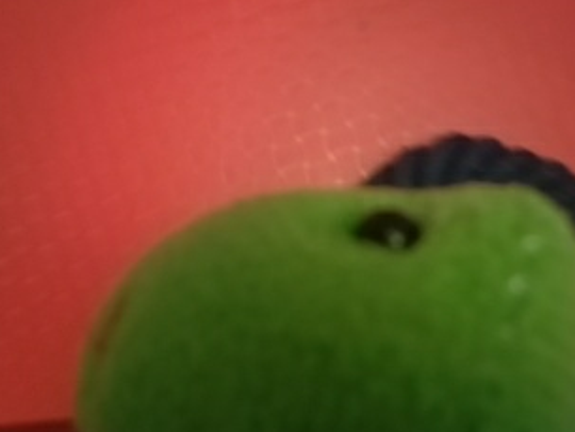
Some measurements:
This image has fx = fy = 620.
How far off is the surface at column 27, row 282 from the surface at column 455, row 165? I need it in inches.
5.5 inches
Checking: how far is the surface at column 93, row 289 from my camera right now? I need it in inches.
8.0 inches
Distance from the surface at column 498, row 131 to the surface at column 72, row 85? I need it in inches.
5.5 inches
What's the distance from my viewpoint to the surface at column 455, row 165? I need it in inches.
7.1 inches
